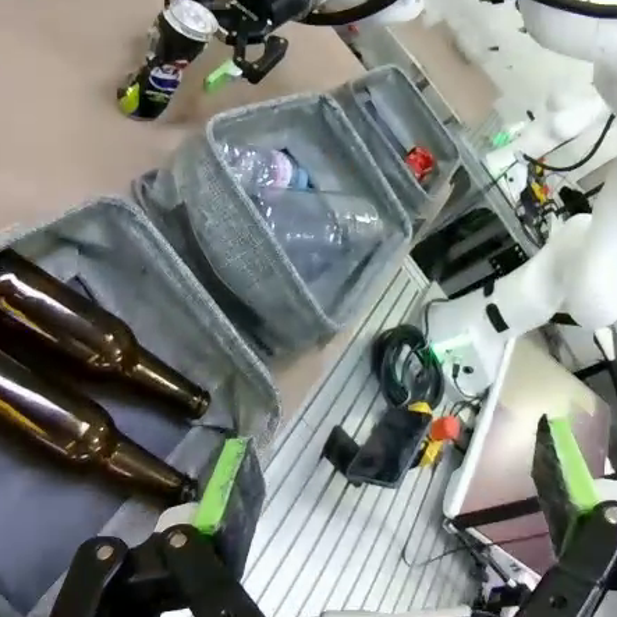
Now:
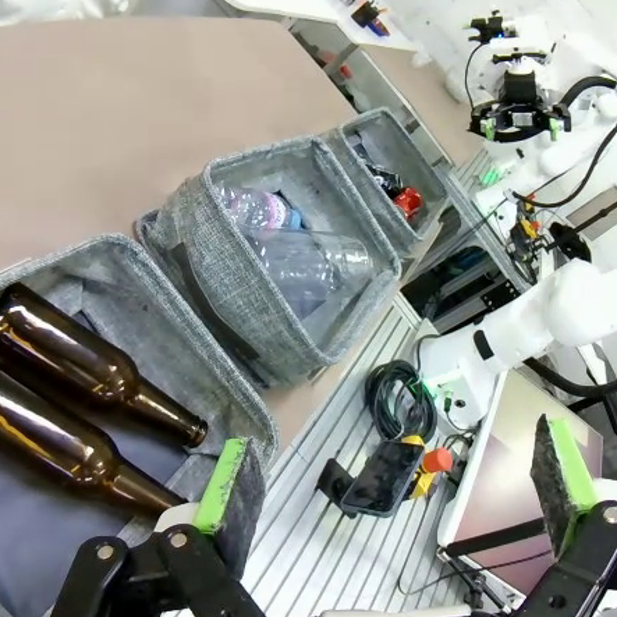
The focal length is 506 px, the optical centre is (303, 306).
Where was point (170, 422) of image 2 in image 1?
[170, 393]
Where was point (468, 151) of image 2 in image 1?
[478, 111]
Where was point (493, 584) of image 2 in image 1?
[499, 557]
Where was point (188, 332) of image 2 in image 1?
[189, 298]
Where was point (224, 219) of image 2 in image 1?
[228, 178]
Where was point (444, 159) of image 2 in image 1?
[455, 119]
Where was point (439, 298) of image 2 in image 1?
[447, 260]
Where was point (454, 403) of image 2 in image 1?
[462, 369]
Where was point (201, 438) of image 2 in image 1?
[203, 409]
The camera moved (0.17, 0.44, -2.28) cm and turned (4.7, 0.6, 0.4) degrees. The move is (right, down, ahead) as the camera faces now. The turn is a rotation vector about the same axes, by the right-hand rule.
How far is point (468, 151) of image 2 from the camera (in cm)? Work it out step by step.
Match in image 1: (478, 111)
Lens distortion: too large to triangulate
Depth ≈ 201.6 cm
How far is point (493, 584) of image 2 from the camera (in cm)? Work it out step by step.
Match in image 1: (499, 557)
Lens distortion: too large to triangulate
Depth ≈ 71.5 cm
